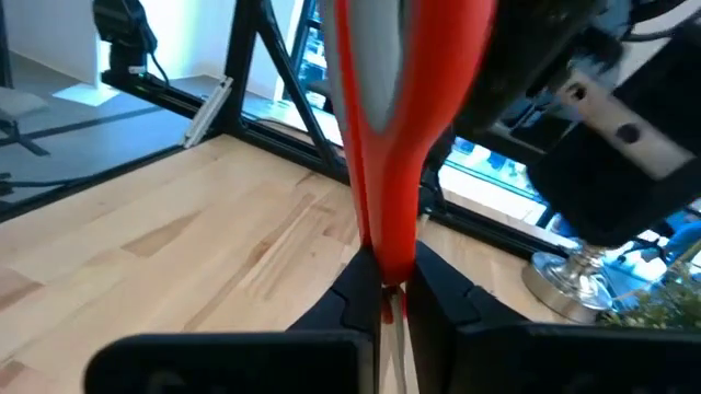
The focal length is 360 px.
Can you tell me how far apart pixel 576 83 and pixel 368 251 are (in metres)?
0.087

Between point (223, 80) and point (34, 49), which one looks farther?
point (34, 49)

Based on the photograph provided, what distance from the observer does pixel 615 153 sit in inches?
5.22

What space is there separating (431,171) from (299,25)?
2777 mm

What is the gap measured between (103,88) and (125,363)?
3211 mm

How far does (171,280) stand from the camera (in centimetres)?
34.5

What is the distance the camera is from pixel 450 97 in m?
0.059

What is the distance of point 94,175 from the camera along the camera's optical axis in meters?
0.438

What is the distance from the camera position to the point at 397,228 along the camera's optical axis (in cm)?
8.3

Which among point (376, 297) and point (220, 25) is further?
point (220, 25)

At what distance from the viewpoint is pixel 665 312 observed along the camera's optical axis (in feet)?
1.025

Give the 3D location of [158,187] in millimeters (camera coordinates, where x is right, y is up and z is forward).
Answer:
(-263, 14, 465)

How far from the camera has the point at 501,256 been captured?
617 millimetres

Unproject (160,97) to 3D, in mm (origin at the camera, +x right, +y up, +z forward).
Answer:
(-385, 196, 688)

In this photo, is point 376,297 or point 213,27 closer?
point 376,297

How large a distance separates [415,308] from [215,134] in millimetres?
661

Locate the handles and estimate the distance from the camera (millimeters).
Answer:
[383,131], 68 millimeters

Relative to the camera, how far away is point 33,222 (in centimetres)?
34.9
